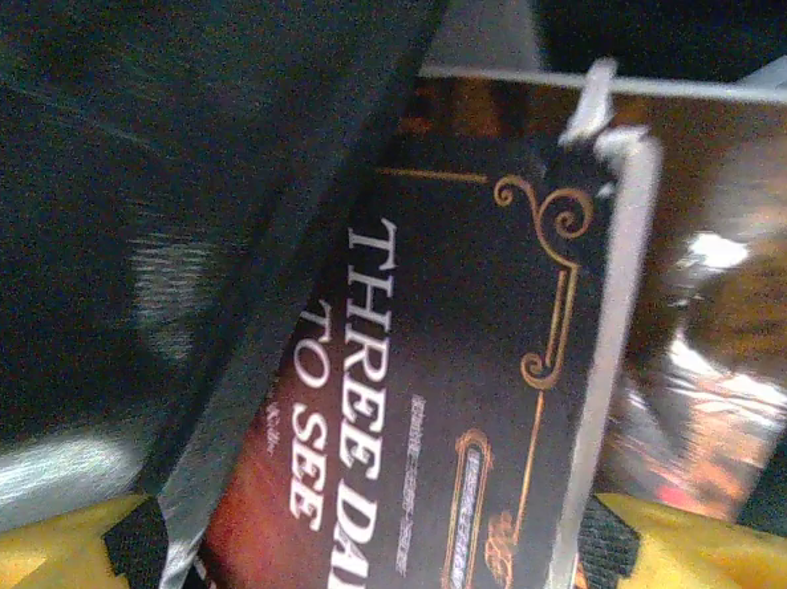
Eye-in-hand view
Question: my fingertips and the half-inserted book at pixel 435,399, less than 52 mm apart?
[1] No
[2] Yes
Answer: [2]

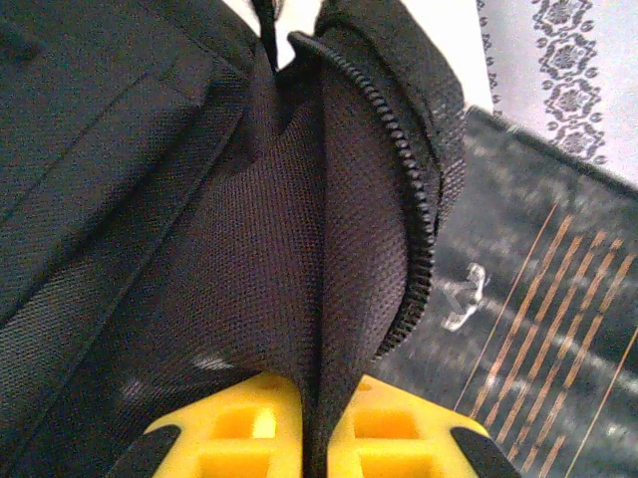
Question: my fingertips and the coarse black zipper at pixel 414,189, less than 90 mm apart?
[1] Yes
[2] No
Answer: [1]

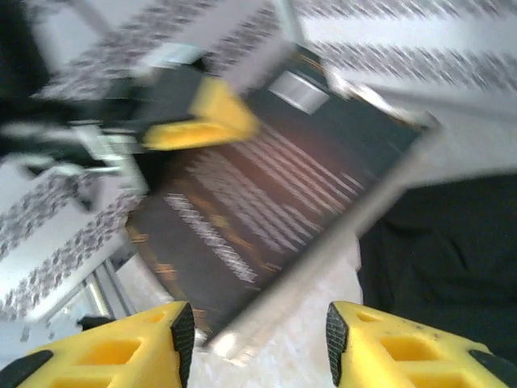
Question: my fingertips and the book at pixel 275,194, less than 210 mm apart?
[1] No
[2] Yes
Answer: [2]

